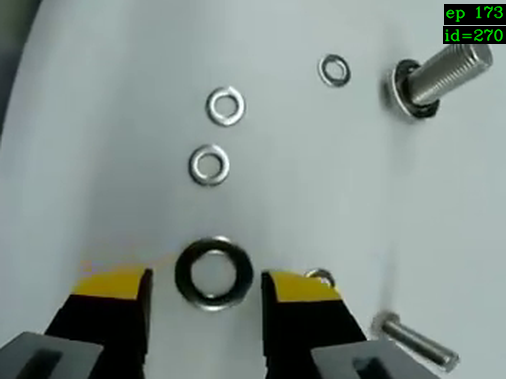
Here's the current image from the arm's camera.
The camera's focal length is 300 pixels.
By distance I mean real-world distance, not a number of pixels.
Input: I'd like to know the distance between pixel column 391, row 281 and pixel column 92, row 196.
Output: 0.162 m
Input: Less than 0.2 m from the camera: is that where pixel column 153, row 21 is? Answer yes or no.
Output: Yes
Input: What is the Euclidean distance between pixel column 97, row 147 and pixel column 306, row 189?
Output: 0.103 m
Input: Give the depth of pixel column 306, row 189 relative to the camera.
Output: 0.146 m
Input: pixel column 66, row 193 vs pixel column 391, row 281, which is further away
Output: Pixel column 391, row 281
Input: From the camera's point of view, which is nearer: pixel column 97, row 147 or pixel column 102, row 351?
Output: Pixel column 102, row 351
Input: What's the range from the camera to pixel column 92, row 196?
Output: 0.132 m
